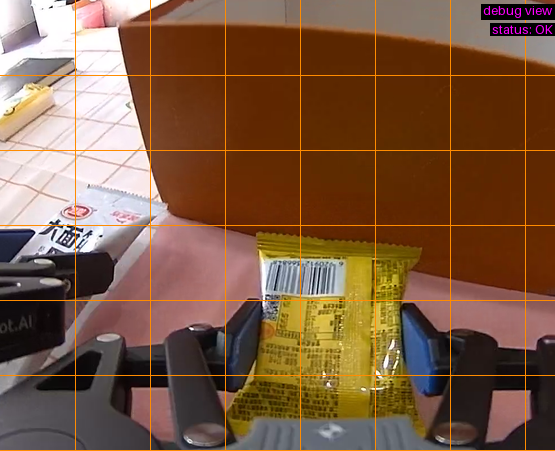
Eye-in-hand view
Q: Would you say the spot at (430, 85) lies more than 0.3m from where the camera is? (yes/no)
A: No
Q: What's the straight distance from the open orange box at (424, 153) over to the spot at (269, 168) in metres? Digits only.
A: 0.069
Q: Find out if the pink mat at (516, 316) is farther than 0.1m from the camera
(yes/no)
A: Yes
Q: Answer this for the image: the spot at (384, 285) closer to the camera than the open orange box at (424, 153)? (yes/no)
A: Yes
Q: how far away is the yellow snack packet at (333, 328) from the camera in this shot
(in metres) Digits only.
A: 0.127
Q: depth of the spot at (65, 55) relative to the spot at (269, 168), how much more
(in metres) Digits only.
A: 0.292
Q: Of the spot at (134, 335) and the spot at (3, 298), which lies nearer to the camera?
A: spot at (3, 298)
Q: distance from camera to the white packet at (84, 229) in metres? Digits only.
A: 0.179
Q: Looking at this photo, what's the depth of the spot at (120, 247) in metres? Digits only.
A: 0.176
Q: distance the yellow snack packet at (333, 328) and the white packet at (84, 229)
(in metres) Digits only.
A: 0.120
